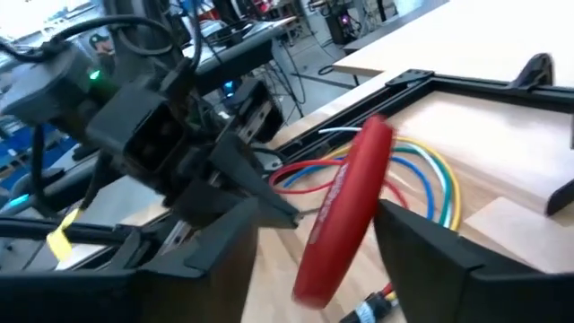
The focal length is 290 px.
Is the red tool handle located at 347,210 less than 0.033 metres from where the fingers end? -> Yes.
